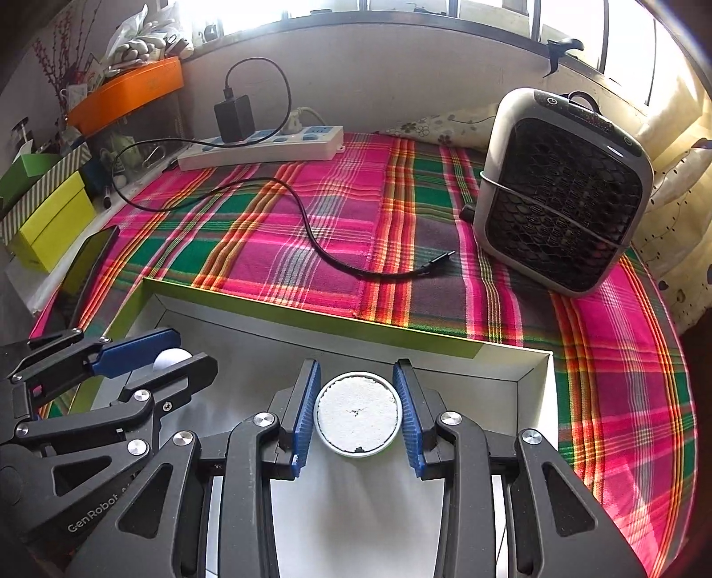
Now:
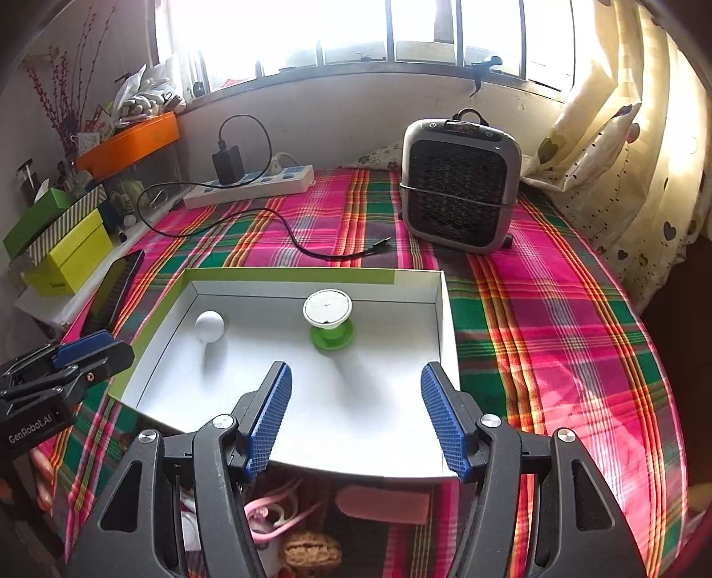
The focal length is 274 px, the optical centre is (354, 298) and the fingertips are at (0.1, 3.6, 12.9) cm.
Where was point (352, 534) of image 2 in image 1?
out of view
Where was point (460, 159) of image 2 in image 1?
[582, 164]
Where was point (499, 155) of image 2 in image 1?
[636, 176]
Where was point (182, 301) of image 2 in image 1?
[145, 318]
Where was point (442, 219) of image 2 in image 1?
[536, 242]
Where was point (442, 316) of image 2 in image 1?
[535, 413]
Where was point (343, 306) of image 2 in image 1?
[387, 414]
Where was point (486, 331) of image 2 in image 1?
[568, 426]
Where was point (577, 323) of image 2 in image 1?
[650, 408]
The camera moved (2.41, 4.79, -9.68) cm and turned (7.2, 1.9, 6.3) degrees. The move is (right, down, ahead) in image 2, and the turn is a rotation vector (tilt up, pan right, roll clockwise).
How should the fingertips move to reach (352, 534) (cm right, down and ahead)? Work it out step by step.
Match in image 1: out of view, so can't triangulate
Depth ~ 10.9 cm
Right of the camera ~ -0.1 cm
Down from the camera ~ 13.0 cm
Offset = (right, down, depth) - fingertips = (-0.1, 13.0, 10.9) - (0.1, 3.6, 12.9) = (-0.2, 9.4, -2.0) cm
Would closing now pinch that exact spot? no
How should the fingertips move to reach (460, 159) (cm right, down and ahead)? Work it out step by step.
Match in image 1: (582, 164)
Lens distortion: too large to triangulate
Depth ~ 20.9 cm
Right of the camera ~ 9.5 cm
Down from the camera ~ -12.4 cm
Offset = (right, down, depth) - fingertips = (9.5, -12.4, 20.9) - (0.1, 3.6, 12.9) = (9.4, -16.0, 8.0) cm
Would closing now pinch that exact spot? no
